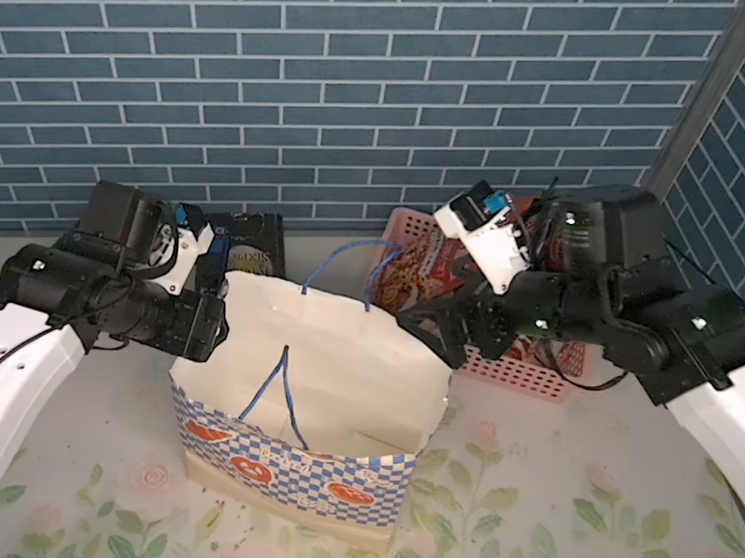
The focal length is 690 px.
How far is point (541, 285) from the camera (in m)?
0.583
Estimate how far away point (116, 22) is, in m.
0.966
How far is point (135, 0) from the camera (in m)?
0.944
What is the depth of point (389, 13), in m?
0.958
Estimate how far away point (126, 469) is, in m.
0.949
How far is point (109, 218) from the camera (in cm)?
57.7
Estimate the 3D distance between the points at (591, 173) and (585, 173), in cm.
1.1
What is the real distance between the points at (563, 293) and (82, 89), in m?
0.783
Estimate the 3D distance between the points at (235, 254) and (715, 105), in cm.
77.5
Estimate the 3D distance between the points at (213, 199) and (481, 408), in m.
0.573
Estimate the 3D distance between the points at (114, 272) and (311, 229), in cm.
75.7
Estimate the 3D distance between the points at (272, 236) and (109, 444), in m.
0.459
